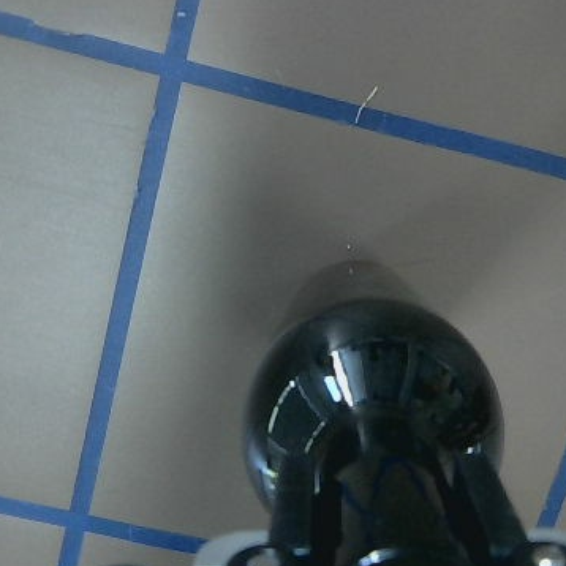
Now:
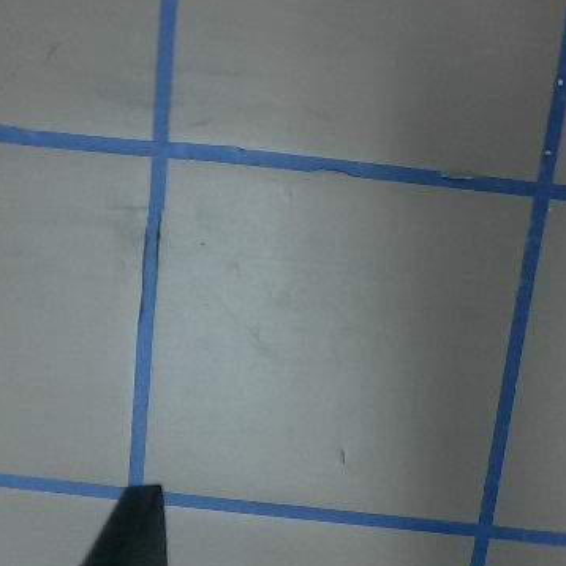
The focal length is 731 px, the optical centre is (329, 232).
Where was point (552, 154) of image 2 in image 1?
[188, 17]
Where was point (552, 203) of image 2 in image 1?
[185, 87]
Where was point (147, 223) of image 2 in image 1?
out of view
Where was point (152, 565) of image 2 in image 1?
on the gripper
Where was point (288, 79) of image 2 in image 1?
out of view
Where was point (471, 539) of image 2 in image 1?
[61, 528]
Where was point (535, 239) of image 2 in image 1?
[159, 135]
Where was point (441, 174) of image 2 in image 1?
[31, 24]
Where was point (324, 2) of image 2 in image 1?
out of view
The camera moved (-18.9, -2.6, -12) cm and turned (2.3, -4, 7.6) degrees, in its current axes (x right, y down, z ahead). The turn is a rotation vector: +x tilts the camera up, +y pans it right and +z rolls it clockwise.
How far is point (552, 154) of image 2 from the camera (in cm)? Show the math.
In image 1: (188, 17)
Lens distortion: small
Without the rotation = (188, 17) rotated by (-2.3, 4, -7.6) degrees = (217, 67)
Shift in x = 217 - 552 = -335 px
Pixels from centre = 217 - 329 = -112 px
Depth = (focal length * move right - pixels from centre * move ahead) / shift = (731 * (-18.9) - (-112) * (-12)) / (-335) = (-13815.9 - 1344) / (-335) = -15159.9 / (-335) = 45.3 cm
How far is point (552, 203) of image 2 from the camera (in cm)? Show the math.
In image 1: (185, 87)
Lens distortion: small
Without the rotation = (185, 87) rotated by (-2.3, 4, -7.6) degrees = (222, 135)
Shift in x = 222 - 552 = -330 px
Pixels from centre = 222 - 329 = -107 px
Depth = (focal length * move right - pixels from centre * move ahead) / shift = (731 * (-18.9) - (-107) * (-12)) / (-330) = (-13815.9 - 1284) / (-330) = -15099.9 / (-330) = 45.8 cm
